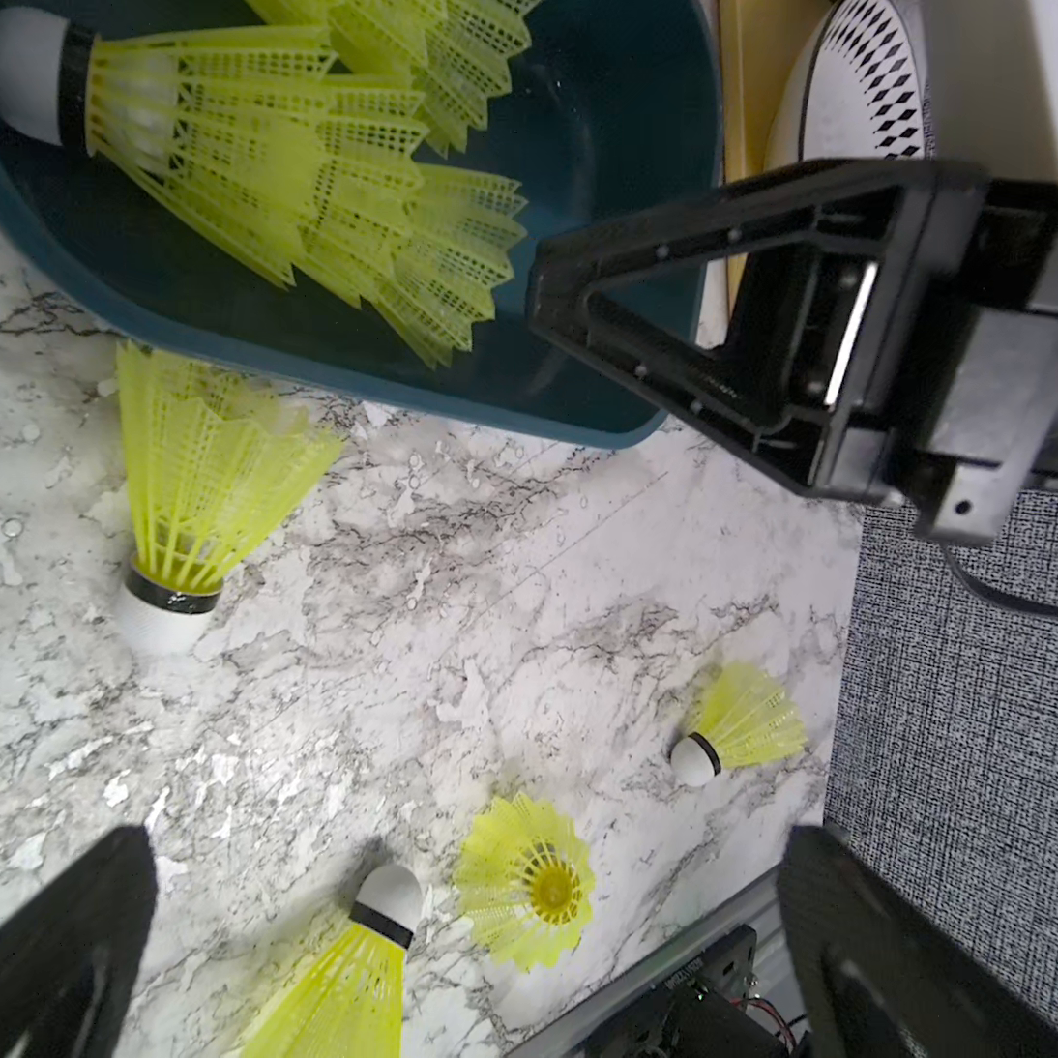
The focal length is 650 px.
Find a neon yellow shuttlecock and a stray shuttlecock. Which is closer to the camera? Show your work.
Neon yellow shuttlecock: pixel (200, 108), depth ≈ 15.8 cm
Stray shuttlecock: pixel (342, 1007), depth ≈ 22.7 cm
Depths: 15.8 < 22.7
Closer to the camera: neon yellow shuttlecock
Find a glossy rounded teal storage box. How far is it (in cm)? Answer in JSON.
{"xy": [606, 121], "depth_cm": 27.7}
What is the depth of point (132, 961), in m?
0.090
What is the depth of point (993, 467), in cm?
12.1
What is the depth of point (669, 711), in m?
0.404
